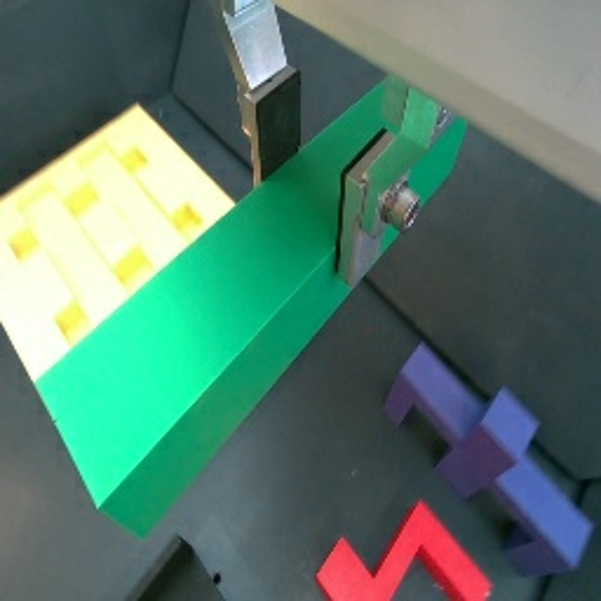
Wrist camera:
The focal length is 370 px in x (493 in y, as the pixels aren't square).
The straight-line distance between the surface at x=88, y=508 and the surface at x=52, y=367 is 25.6 cm.
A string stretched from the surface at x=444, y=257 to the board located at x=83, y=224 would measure 38.4 cm.
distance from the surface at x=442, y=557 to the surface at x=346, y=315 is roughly 19.7 cm
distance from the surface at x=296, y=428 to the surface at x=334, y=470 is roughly 4.6 cm
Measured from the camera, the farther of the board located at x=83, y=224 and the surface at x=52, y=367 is the board located at x=83, y=224.
